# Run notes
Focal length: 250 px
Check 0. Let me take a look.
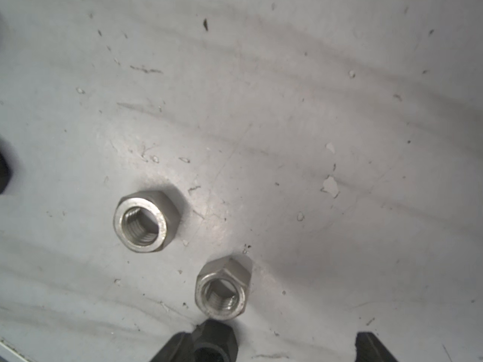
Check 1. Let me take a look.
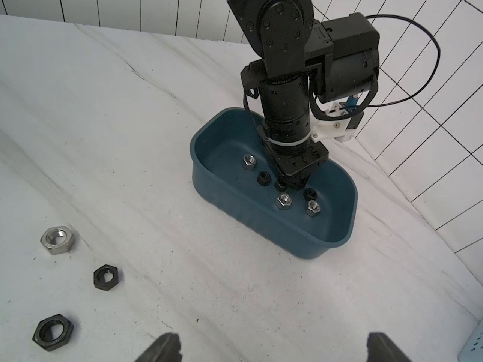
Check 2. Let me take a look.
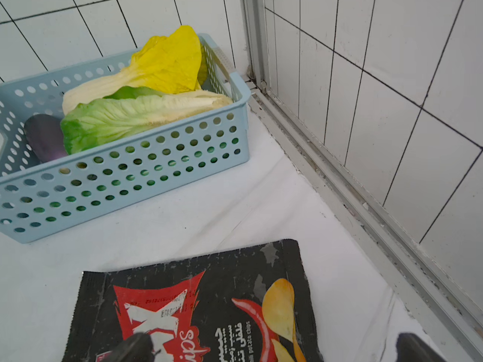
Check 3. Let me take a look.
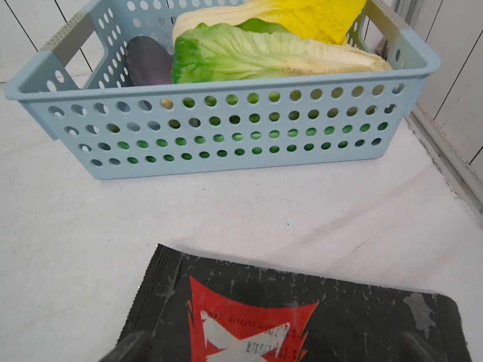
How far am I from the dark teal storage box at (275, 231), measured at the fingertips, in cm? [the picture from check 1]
24.6
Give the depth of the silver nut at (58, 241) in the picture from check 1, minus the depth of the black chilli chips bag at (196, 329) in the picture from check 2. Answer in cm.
6.9
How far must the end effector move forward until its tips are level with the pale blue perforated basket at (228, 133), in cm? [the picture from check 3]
13.5
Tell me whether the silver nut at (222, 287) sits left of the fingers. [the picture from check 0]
Yes
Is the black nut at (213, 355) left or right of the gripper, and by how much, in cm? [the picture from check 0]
left by 3.0
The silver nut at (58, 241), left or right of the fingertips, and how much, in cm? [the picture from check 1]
left by 22.9
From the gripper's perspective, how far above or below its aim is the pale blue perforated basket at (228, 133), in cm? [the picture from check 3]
up by 4.5
